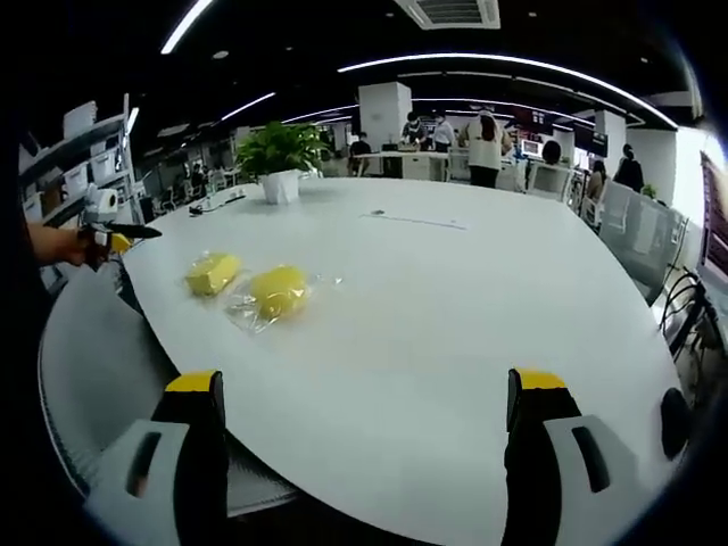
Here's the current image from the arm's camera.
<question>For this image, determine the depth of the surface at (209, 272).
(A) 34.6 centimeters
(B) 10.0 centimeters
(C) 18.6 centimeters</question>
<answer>A</answer>
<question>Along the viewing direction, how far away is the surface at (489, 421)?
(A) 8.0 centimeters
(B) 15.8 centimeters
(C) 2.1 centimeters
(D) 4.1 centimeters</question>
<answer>B</answer>
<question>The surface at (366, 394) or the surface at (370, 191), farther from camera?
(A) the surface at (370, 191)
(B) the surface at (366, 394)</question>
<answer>A</answer>
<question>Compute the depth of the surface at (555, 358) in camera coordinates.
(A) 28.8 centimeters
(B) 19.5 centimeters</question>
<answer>B</answer>
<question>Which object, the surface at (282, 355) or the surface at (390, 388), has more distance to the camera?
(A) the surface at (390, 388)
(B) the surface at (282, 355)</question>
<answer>B</answer>
